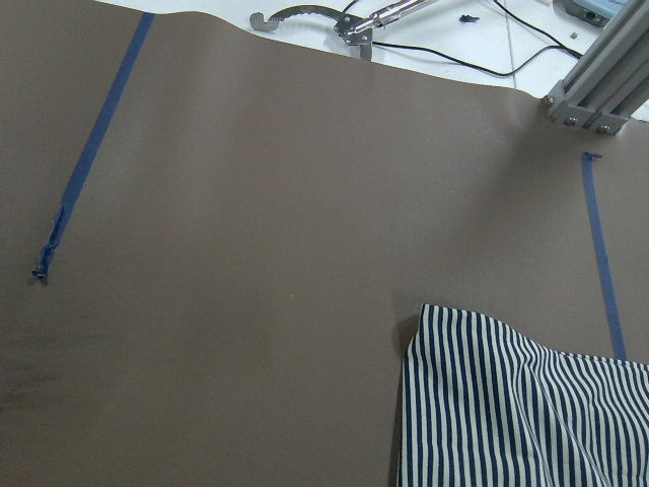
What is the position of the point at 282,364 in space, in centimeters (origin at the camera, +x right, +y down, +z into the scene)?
(-2.6, 7.3, 29.3)

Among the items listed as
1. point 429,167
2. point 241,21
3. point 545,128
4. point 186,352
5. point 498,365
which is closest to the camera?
point 186,352

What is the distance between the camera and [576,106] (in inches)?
16.09

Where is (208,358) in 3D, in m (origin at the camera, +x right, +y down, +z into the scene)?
(-0.071, 0.068, 0.287)

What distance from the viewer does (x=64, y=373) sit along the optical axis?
0.883 ft

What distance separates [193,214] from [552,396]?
0.27 metres

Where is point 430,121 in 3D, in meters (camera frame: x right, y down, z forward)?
(0.091, -0.108, 0.408)

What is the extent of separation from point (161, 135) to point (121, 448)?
0.22m

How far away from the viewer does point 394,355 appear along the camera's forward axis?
309mm

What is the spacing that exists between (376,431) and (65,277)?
8.43 inches

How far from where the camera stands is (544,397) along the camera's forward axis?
0.30m

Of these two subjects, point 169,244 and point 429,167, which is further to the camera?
point 429,167

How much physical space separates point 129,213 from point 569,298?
322mm

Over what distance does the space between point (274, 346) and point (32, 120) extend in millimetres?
240

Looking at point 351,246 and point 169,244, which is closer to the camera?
point 169,244

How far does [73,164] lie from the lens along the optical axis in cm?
33.0

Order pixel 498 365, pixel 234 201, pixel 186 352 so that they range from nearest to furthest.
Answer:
pixel 186 352 < pixel 498 365 < pixel 234 201

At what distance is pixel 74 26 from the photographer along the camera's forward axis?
38.6 centimetres

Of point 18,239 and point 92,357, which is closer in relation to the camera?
point 92,357

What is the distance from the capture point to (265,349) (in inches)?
11.61

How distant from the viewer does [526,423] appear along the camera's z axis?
29.4 cm

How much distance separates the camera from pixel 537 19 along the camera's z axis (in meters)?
0.68

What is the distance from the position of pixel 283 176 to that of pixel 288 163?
1.2 cm
